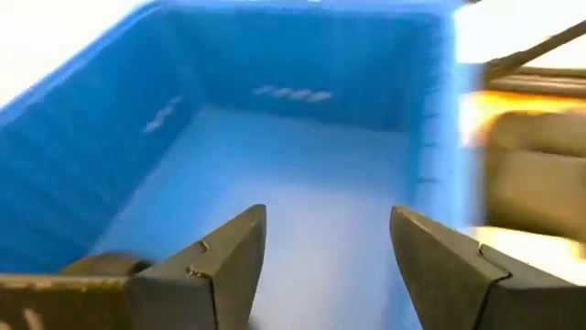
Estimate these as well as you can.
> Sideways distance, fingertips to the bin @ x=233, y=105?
122 mm left to line up with the bin.
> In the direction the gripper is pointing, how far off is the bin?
431 mm in the pointing direction.
